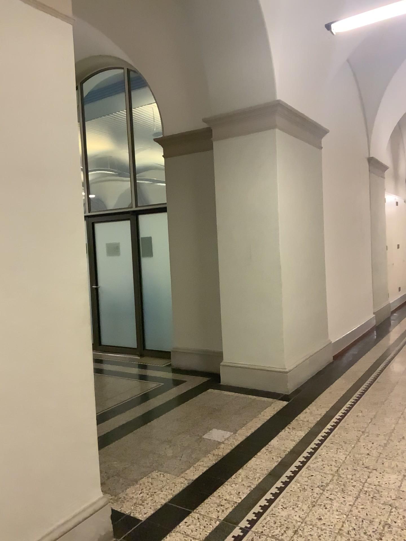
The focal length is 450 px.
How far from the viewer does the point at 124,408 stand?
14.4 feet

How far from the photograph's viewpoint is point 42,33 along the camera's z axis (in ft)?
7.10

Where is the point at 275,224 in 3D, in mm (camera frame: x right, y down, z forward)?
(756, -421, 4676)

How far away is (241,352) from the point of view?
4988 mm

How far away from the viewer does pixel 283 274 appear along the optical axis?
473 cm

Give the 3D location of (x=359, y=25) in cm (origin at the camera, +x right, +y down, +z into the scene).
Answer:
(102, -155, 291)

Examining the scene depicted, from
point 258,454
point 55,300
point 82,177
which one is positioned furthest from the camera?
point 258,454

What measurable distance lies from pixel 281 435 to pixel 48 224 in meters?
2.54

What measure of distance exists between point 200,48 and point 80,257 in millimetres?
3437

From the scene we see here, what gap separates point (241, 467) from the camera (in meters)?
3.14

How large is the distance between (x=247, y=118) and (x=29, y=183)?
320 cm

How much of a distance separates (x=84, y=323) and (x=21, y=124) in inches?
40.2

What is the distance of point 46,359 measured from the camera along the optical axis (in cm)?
216

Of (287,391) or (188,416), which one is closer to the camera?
(188,416)

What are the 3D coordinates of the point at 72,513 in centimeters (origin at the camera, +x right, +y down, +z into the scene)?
(-65, 124, 224)

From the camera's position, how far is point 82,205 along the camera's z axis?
2354mm

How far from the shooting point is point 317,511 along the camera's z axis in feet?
8.55

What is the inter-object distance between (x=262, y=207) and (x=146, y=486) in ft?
9.47

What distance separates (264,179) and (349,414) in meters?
2.40

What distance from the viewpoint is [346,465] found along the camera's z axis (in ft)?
10.2

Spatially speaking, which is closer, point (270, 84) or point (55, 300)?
point (55, 300)

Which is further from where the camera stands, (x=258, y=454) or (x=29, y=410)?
(x=258, y=454)

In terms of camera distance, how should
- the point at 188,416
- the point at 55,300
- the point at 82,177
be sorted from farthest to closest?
the point at 188,416 > the point at 82,177 > the point at 55,300
